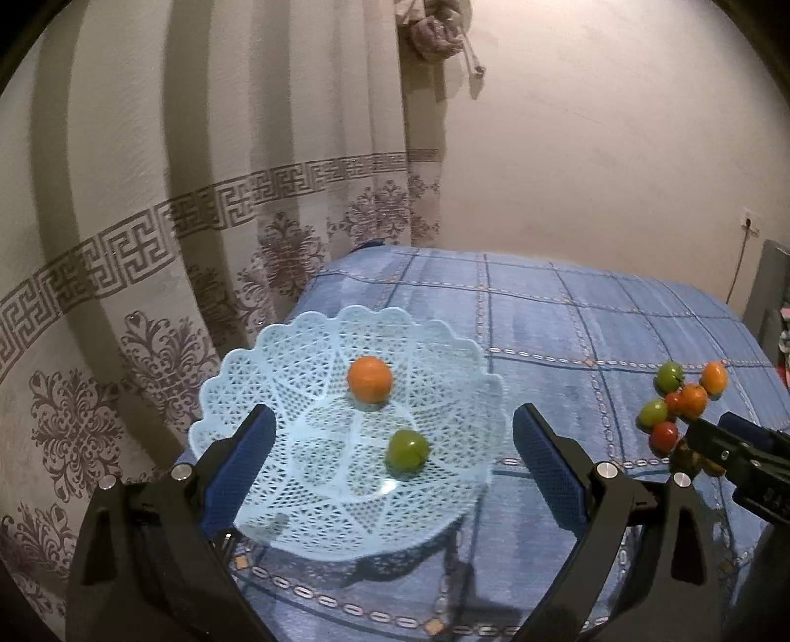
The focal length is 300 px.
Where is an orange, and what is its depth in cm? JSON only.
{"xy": [369, 375], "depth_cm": 23.4}
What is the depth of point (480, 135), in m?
0.907
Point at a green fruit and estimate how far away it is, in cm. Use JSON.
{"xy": [407, 451], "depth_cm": 18.4}
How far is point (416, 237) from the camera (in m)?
1.138
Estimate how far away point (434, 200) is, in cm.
105.8
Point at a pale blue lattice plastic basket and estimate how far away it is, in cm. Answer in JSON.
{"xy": [325, 498], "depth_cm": 17.9}
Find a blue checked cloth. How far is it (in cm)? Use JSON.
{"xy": [577, 341], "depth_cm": 30.3}
